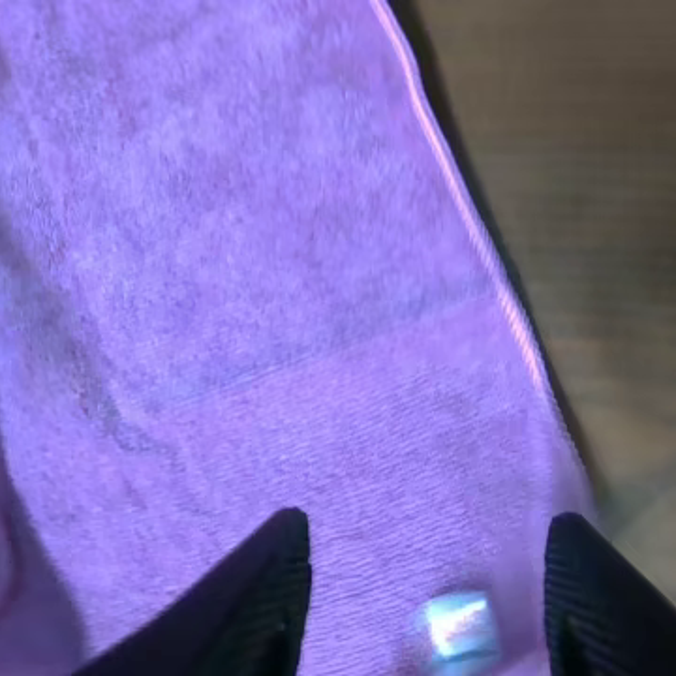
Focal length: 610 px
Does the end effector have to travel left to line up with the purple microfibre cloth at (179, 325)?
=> Yes.
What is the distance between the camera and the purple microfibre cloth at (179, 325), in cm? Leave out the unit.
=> 21.7
